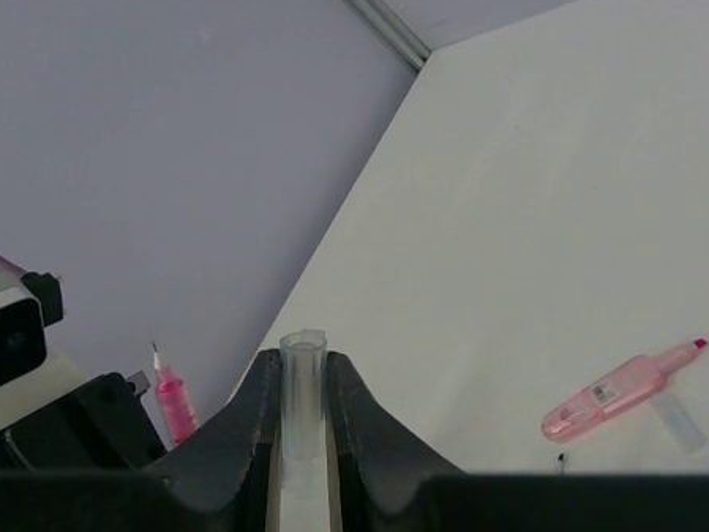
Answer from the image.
What is the depth value of the surface at 384,239? 74.7 cm
I'd like the distance from the camera to the surface at 179,104. 76.9 cm
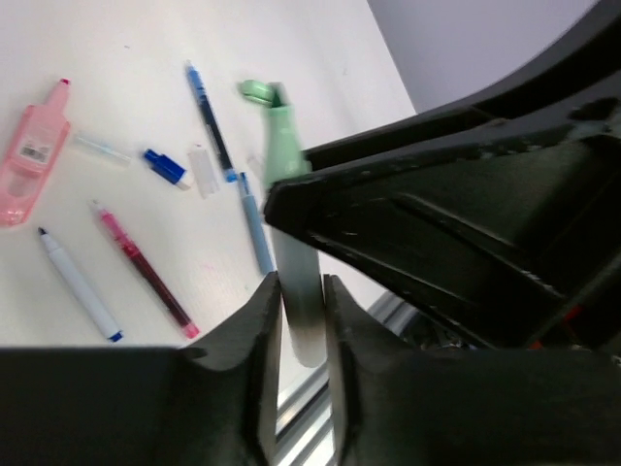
What is the depth value of the surface at 329,17? 55.9 cm
I'd like the distance from the camera to the surface at 252,414. 6.3 cm
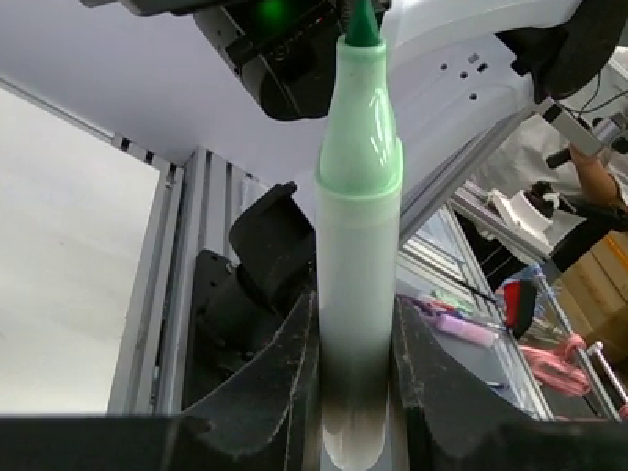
What is the depth value of the surface at 454,363? 10.0 cm
I'd like the distance from the camera to the surface at 11,190. 52.9 cm
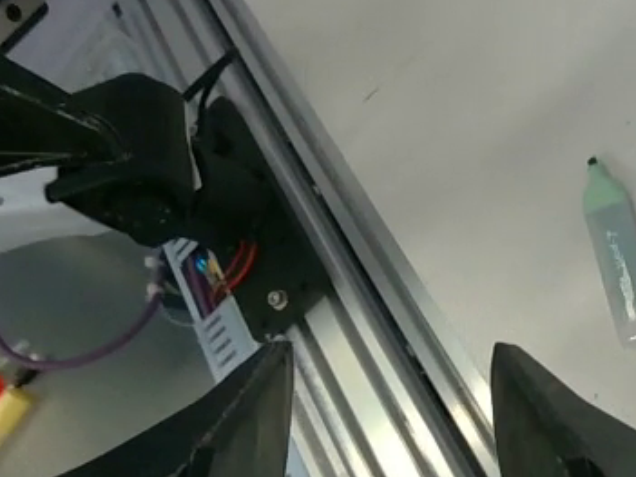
What is the depth value of the surface at 618,78? 37.5 cm
I'd like the distance from the camera to the surface at 535,98. 40.5 cm
